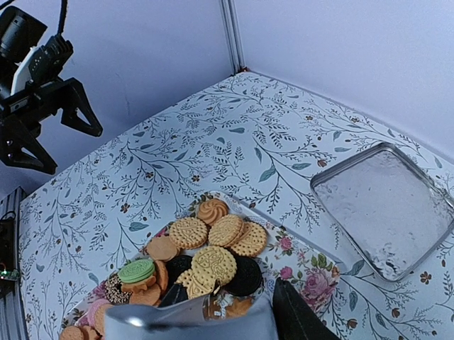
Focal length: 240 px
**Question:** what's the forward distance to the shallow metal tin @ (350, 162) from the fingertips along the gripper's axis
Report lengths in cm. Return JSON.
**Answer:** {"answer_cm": 25.4}

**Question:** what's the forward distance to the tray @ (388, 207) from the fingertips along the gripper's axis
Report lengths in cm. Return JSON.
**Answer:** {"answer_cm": 16.5}

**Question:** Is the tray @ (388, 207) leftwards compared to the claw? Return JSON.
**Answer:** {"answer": false}

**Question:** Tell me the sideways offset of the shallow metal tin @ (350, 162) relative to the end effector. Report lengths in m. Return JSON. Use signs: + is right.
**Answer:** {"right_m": 0.193}

